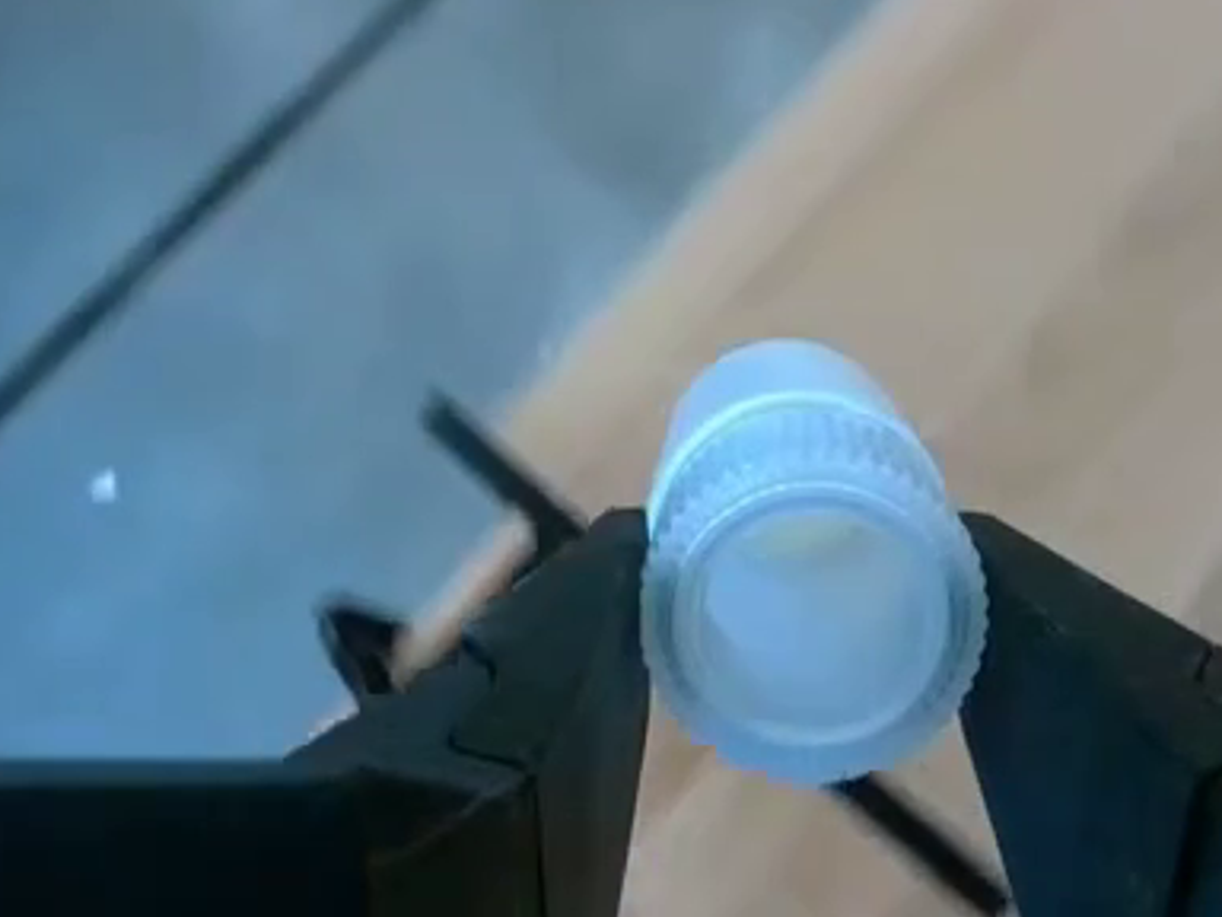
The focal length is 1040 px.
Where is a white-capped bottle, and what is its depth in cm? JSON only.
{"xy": [809, 568], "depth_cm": 9.2}
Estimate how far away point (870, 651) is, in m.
0.09
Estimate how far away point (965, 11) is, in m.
0.37
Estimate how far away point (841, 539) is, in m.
0.09
